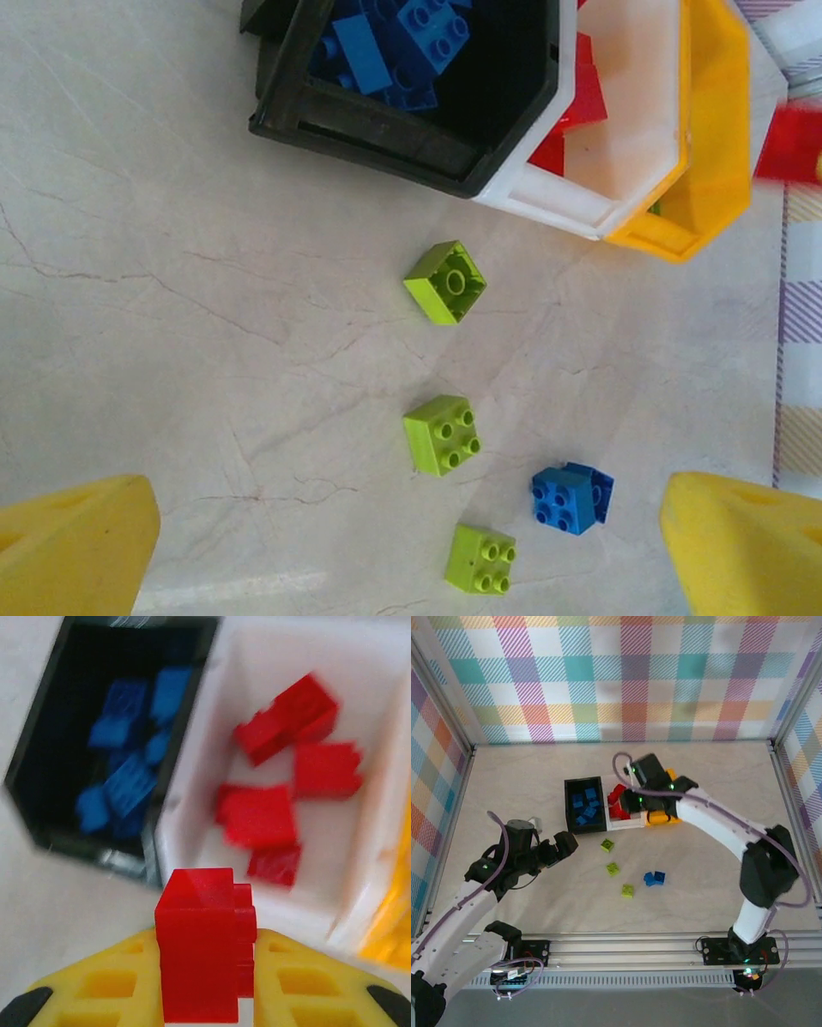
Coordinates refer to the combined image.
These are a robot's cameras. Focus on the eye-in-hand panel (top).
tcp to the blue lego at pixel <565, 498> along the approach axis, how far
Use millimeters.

about 159 millimeters

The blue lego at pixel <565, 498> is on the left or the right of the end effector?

right

